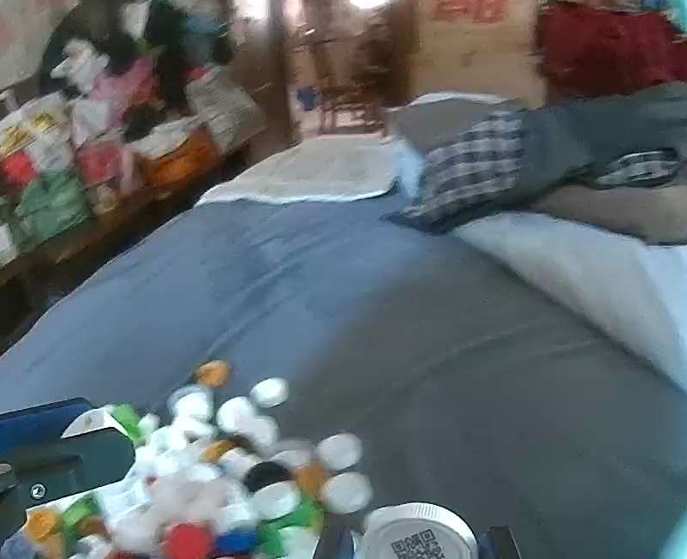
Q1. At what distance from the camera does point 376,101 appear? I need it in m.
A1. 4.25 meters

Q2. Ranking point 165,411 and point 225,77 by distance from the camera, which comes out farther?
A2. Point 225,77

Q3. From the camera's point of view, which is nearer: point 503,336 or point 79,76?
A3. Point 503,336

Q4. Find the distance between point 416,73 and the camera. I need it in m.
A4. 1.69 meters

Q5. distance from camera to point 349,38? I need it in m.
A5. 4.15 meters

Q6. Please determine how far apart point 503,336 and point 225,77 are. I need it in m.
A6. 1.90 meters

